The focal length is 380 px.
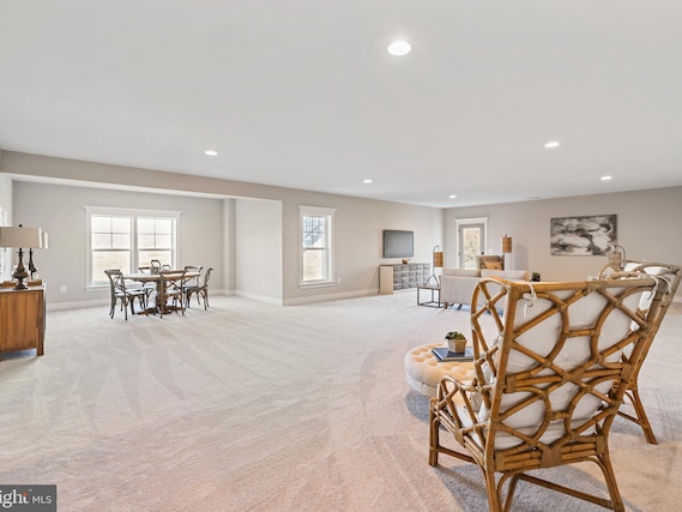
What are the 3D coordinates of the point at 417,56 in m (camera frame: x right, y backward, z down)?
(0.52, -2.52, -1.33)

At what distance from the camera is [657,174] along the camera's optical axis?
6.46 m

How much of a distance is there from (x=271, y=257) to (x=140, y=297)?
2.56 m

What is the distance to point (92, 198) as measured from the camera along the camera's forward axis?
7760mm

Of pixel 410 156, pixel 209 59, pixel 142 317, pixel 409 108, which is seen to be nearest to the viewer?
pixel 209 59

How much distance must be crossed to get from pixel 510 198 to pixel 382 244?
347cm

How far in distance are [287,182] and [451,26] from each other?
18.0ft

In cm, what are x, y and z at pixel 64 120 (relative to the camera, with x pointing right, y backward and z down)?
(-275, -390, -135)

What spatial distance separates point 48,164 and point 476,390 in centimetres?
621

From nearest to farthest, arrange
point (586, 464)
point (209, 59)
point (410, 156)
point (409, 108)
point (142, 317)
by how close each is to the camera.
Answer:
point (586, 464)
point (209, 59)
point (409, 108)
point (410, 156)
point (142, 317)

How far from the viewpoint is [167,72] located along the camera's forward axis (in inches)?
110

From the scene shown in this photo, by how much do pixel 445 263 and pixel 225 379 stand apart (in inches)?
379

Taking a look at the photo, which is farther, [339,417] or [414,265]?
[414,265]

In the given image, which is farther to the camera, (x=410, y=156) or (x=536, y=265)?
(x=536, y=265)

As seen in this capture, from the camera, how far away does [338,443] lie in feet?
7.72

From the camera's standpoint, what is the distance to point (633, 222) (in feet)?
27.4

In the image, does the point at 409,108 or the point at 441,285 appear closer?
the point at 409,108

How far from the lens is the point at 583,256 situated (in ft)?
29.9

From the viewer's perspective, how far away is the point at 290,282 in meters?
8.05

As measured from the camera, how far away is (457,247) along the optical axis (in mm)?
11802

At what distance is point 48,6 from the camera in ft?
6.81

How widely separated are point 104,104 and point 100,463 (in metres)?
2.90

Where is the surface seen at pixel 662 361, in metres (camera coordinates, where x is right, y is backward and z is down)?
(3.37, -3.83, 1.11)
